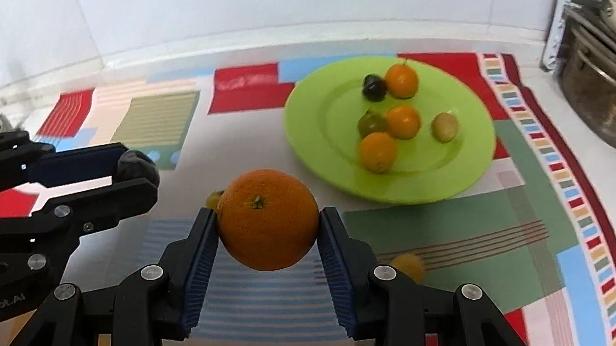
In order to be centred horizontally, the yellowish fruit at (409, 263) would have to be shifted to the left.
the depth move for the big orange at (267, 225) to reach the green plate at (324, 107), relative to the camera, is farther
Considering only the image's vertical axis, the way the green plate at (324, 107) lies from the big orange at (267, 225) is up.
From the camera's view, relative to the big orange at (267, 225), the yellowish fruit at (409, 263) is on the right.
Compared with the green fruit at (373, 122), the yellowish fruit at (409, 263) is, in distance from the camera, closer.
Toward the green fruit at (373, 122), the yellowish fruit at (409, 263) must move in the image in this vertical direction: up.
